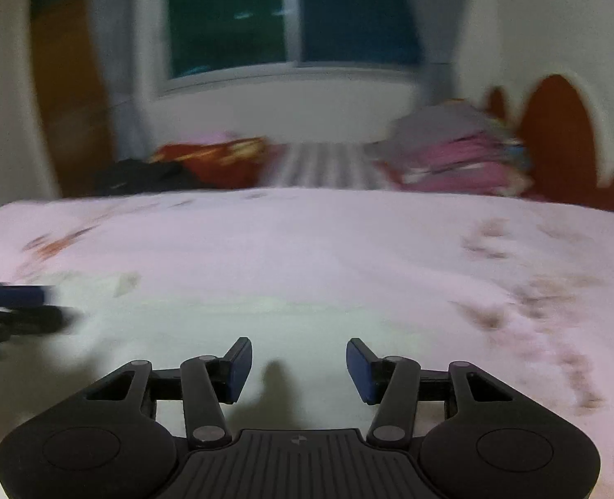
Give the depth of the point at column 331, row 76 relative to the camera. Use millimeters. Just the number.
1575

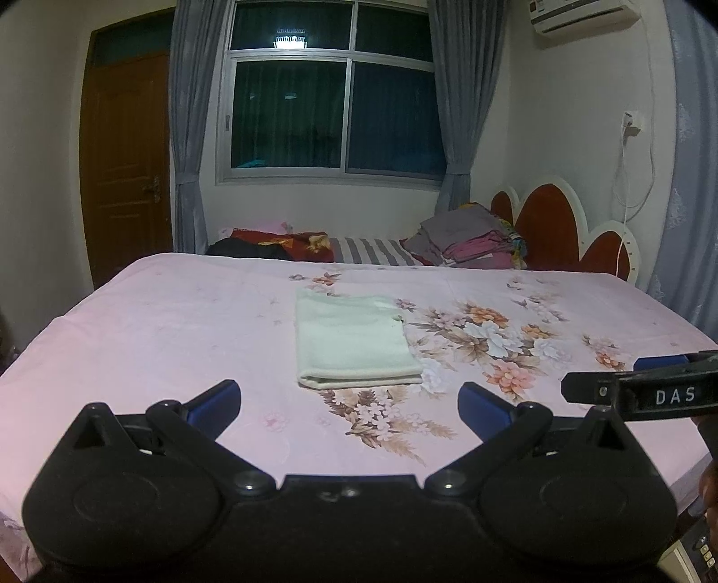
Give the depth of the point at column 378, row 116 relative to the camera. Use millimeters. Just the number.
2092

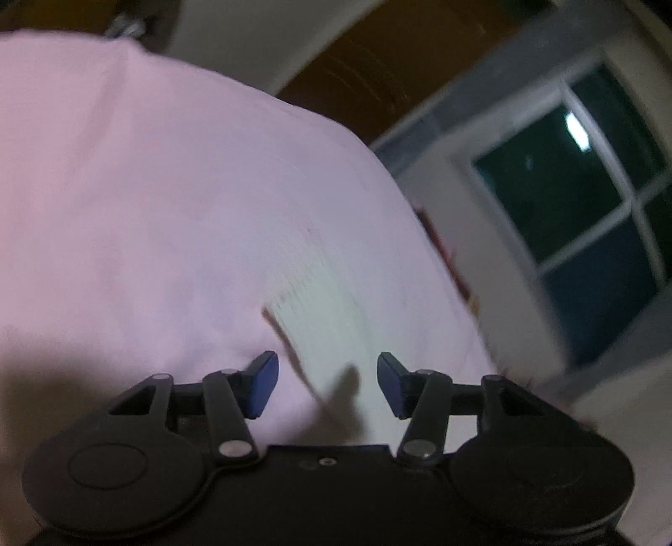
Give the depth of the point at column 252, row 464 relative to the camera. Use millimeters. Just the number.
57

